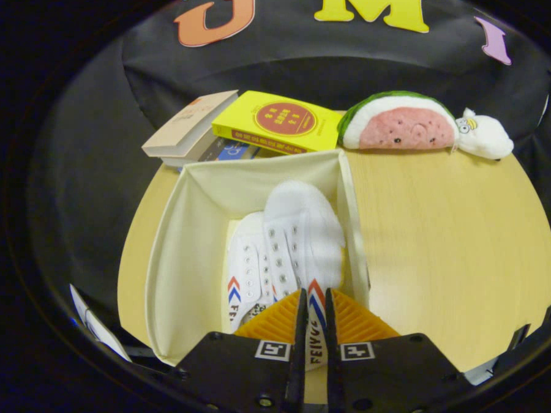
Q: Between the surface at column 217, row 306 and the storage box @ column 190, row 251, how far is it (metres)?
A: 0.104
Q: Please tell me the depth of the storage box @ column 190, row 251 as seen from the camera. [metres]
A: 0.217
Q: Give me the depth of the surface at column 471, row 207. [metres]
A: 0.246
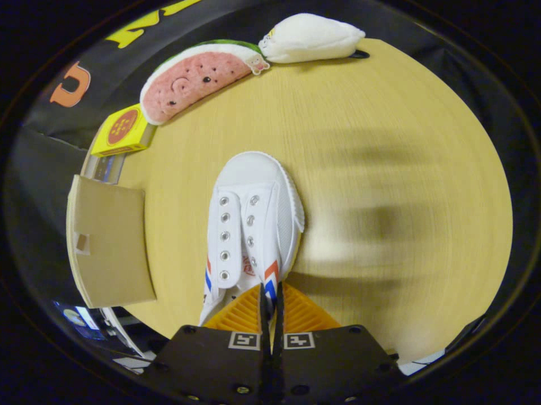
Q: Between the pale wooden table @ column 390, row 140 and the surface at column 400, row 126, how far is it (metres)?
A: 0.035
Q: Please tell me the depth of the surface at column 325, row 306 as seen from the camera. [metres]
A: 0.156
Q: Give me the depth of the pale wooden table @ column 390, row 140. [metres]
A: 0.163
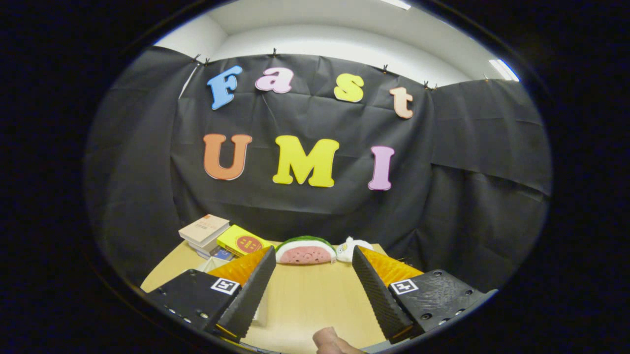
Q: Between the small white toy @ column 348, row 248 and the yellow book @ column 241, row 242, how far is it (metres)?
A: 0.496
Q: Please tell me the depth of the yellow book @ column 241, row 242 as seen from the camera. [metres]
A: 0.612
Q: Give me the depth of the small white toy @ column 348, row 248. [metres]
A: 0.663
